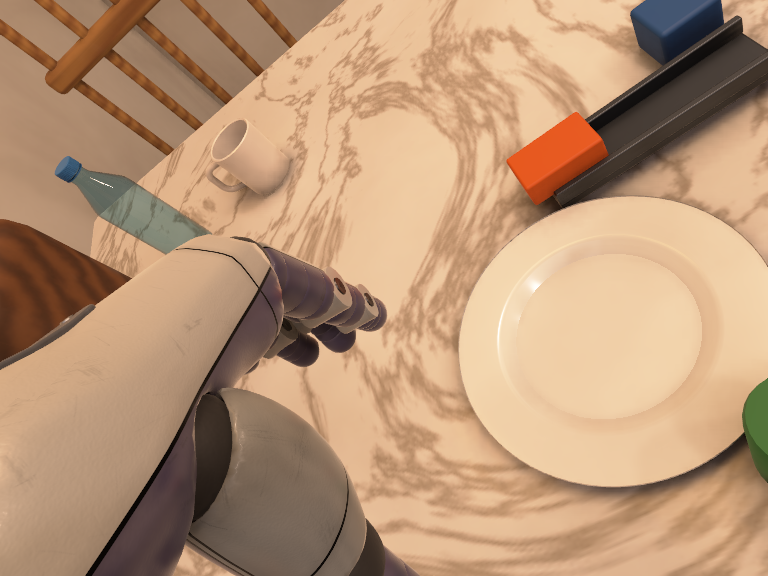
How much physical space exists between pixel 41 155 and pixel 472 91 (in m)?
1.300

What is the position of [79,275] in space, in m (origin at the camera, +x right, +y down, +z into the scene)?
(-0.351, -0.014, 0.631)

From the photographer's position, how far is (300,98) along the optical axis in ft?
3.130

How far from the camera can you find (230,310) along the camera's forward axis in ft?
0.371

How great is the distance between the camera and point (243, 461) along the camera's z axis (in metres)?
0.093

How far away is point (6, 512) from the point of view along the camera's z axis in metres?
0.063

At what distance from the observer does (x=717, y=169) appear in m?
0.485

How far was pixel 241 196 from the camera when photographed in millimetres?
919

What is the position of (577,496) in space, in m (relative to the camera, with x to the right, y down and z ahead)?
(0.152, 0.164, 0.432)

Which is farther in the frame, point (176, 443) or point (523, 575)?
point (523, 575)

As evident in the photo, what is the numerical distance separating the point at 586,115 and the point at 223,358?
583 mm

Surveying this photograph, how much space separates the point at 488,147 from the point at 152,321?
604mm

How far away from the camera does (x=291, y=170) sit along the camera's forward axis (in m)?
0.869

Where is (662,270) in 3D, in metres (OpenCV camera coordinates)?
(0.237, -0.015, 0.468)

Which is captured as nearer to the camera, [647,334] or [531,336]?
[647,334]

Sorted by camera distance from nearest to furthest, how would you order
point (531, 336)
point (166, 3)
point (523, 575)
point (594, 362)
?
point (523, 575)
point (594, 362)
point (531, 336)
point (166, 3)

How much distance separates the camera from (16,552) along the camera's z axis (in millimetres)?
62

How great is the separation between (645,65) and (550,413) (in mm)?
384

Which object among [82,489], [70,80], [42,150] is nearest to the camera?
[82,489]

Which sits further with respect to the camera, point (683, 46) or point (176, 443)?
point (683, 46)

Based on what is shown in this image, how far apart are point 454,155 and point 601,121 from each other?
0.186 metres

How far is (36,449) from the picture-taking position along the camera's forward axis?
0.069 metres

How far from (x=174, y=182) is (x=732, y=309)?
98.1cm
